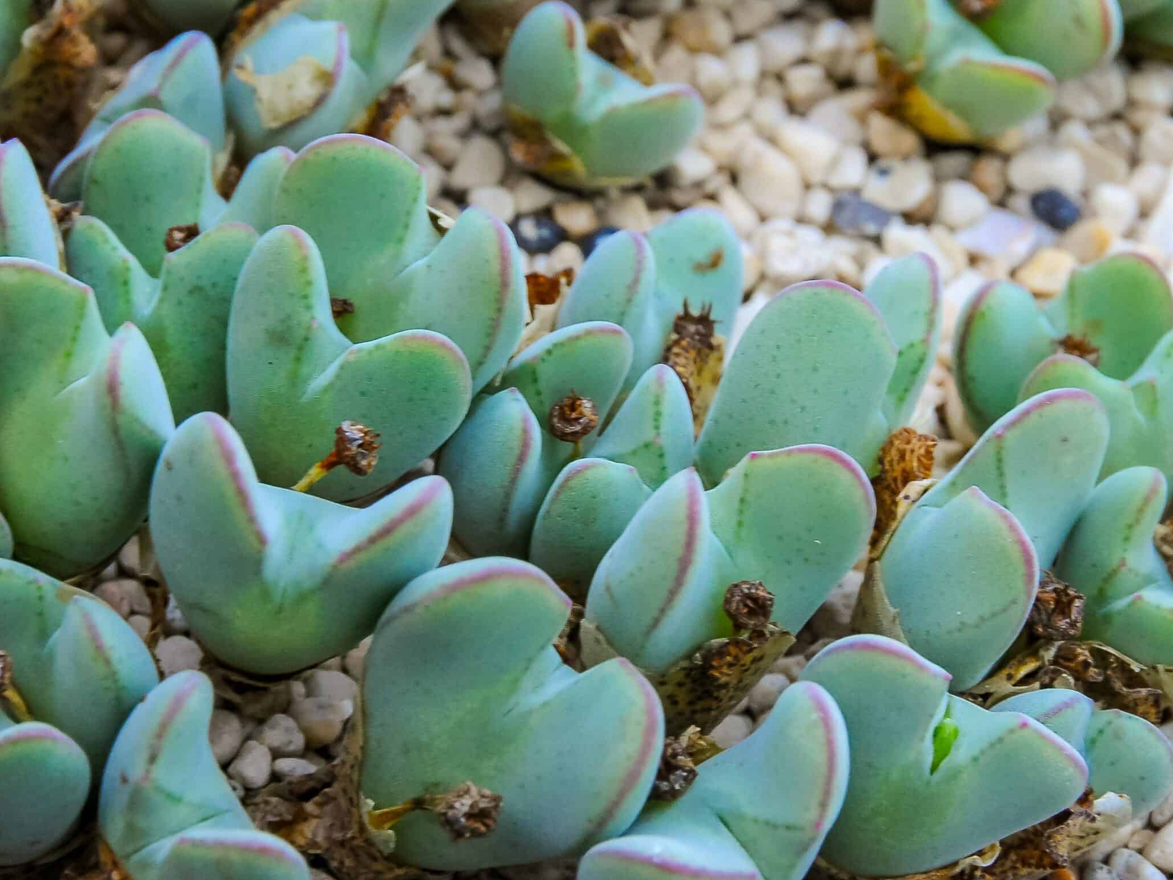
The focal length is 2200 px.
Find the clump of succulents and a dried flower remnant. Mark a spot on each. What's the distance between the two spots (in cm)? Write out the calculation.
Clump of succulents: pixel (589, 102), depth ≈ 23.0 cm
Dried flower remnant: pixel (449, 811), depth ≈ 16.9 cm
Difference across the image ≈ 6.4 cm
Depth difference = 23.0 - 16.9 = 6.1 cm
Distance = √(difference across the image² + depth difference²) = √(6.4² + 6.1²) = 8.8 cm
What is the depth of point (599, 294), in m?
0.199
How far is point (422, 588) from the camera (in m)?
0.169
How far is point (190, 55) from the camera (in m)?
0.205
